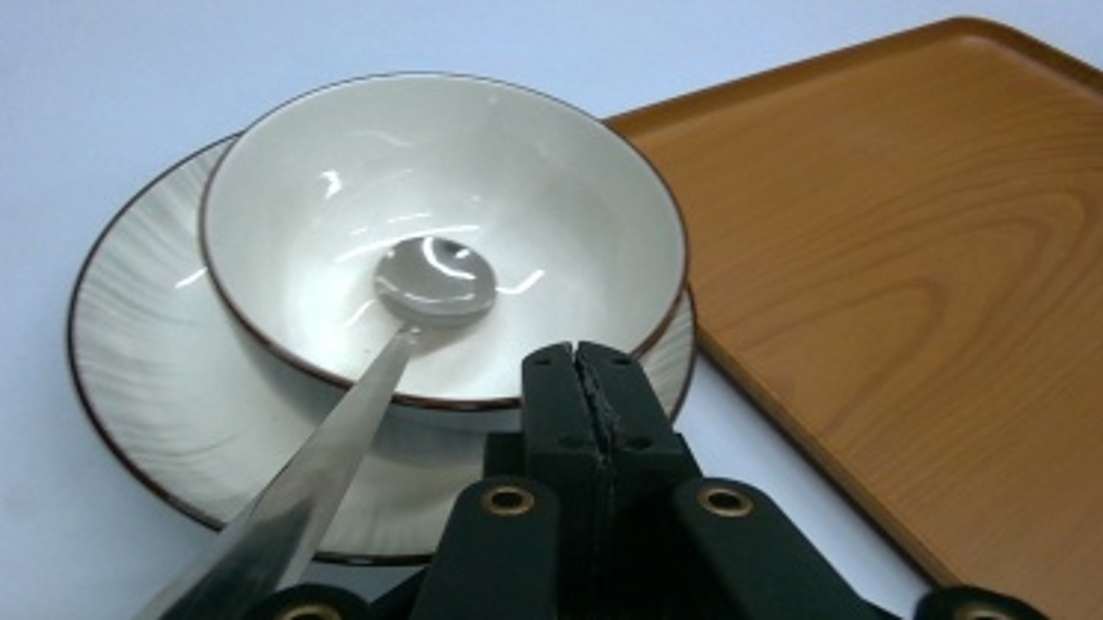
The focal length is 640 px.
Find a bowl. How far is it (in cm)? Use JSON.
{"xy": [398, 155], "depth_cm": 18.8}
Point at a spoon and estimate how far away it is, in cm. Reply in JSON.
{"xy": [434, 283], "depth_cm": 18.2}
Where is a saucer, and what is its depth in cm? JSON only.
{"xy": [203, 407], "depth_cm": 18.1}
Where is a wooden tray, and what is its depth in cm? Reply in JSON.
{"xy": [905, 176], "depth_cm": 31.1}
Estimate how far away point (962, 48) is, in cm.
41.5
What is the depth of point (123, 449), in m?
0.152
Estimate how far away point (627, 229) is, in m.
0.172
